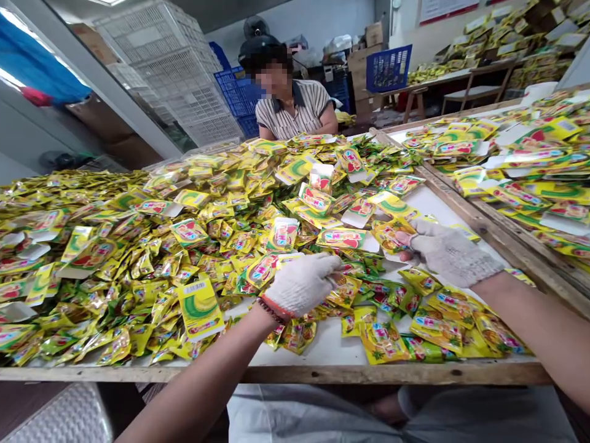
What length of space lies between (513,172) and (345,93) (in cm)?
424.9

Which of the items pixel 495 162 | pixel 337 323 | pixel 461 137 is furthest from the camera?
pixel 461 137

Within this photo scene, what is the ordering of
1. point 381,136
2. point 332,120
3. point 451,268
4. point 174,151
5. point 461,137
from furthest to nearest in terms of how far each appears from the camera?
point 174,151 → point 332,120 → point 381,136 → point 461,137 → point 451,268

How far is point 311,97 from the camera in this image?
0.961 metres

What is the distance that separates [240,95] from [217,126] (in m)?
0.502

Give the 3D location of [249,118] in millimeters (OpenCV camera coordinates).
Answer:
(-422, -1292, 1880)

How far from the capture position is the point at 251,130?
1919mm

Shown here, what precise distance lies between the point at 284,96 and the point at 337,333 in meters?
1.238

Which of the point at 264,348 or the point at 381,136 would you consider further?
the point at 381,136

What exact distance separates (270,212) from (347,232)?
0.210 metres

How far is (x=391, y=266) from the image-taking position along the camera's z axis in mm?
362

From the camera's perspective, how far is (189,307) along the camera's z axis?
35.8cm

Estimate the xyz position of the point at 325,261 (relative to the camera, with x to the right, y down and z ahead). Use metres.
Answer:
(0.046, 0.078, 0.278)

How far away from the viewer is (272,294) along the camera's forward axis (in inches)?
9.79

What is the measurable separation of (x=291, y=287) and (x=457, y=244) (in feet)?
0.719

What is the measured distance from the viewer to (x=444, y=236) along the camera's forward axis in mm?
237

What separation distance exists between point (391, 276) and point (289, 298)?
215mm

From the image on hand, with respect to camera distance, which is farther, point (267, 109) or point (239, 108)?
point (239, 108)

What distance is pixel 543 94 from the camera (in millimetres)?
730

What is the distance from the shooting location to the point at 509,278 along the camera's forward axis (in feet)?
0.631

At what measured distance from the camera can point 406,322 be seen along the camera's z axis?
27.5 cm

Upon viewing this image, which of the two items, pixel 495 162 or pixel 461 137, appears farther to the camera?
pixel 461 137

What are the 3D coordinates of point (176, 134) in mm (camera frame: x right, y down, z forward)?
(-1573, -1542, 2729)
